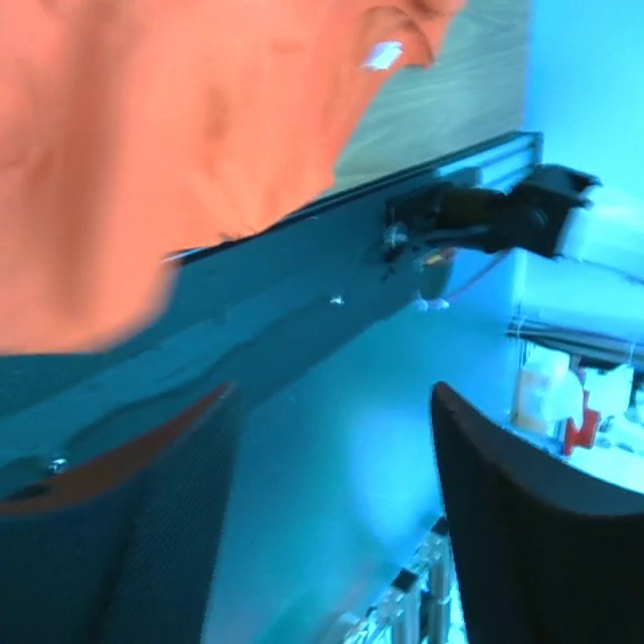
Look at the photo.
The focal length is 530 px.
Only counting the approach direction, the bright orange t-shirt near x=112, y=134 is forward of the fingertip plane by 0.159 m.
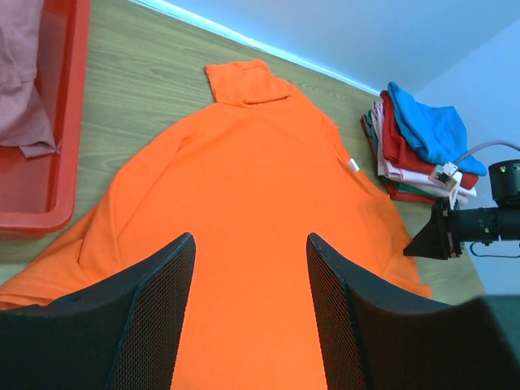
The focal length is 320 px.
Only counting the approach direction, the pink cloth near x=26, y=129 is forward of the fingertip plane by 0.181 m.
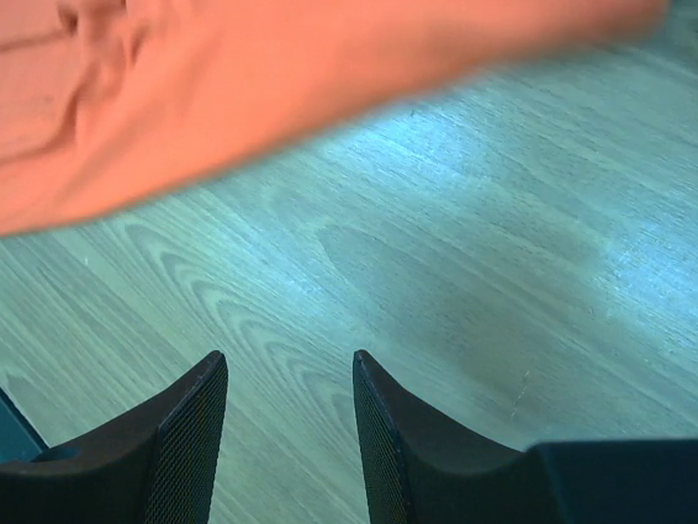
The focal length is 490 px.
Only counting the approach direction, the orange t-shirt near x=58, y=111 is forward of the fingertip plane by 0.232 m.
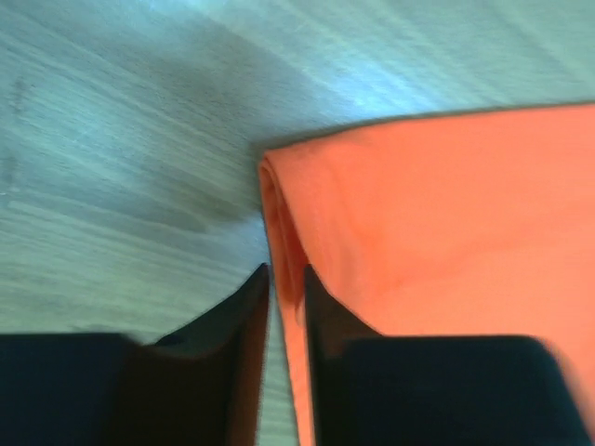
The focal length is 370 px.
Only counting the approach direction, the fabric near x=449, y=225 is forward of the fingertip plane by 0.046 m.
